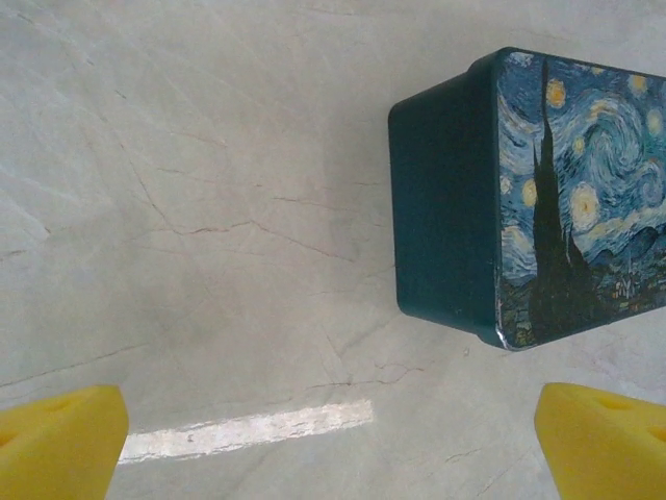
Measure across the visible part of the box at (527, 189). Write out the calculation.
Actual size ≈ 12.7 cm
Edge pixels: (527, 51), (527, 347)
Size in the image = 347 - 51 = 296 px
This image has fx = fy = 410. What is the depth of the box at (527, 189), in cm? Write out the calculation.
Distance = focal length * actual size / size in the image = 410 * 12.7 / 296 = 17.6 cm
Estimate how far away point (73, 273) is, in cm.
16.3
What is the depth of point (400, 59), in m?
0.232
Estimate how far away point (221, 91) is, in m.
0.187
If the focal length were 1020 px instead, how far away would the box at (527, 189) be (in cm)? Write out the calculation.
Distance = focal length * actual size / size in the image = 1020 * 12.7 / 296 = 43.8 cm
